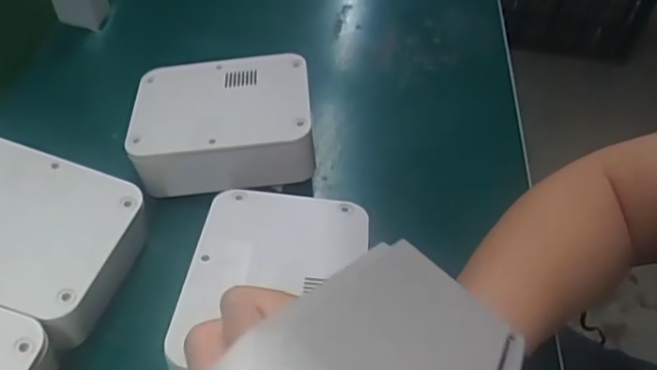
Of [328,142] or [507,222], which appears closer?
[507,222]

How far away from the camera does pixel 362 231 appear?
1.107 feet

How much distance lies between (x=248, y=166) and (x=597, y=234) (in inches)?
8.73

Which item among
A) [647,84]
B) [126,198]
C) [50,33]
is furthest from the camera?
[647,84]

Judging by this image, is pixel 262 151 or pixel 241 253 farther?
pixel 262 151

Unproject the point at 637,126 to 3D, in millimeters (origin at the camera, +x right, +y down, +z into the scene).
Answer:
(991, -188, 1771)

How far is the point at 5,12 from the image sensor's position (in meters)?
0.551

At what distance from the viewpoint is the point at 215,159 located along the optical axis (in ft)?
1.227

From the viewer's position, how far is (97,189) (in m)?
0.340

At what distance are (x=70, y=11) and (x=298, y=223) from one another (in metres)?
0.350

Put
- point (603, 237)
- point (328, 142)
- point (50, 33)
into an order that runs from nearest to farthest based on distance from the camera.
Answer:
1. point (603, 237)
2. point (328, 142)
3. point (50, 33)

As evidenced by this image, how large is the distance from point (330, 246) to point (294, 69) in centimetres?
15.5

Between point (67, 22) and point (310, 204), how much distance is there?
0.349 m

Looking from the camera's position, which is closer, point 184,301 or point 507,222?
point 184,301

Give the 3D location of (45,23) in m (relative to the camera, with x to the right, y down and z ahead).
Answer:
(-0.273, -0.155, 0.532)

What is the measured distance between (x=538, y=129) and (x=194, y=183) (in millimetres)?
1571

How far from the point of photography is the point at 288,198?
354 millimetres

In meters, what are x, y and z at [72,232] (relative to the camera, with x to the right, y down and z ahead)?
(-0.150, 0.028, 0.323)

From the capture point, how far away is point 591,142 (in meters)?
1.772

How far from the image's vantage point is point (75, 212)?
1.079 feet

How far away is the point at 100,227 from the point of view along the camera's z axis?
328 millimetres

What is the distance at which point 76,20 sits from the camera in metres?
0.533

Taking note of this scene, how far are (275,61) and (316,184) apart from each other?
3.92 inches
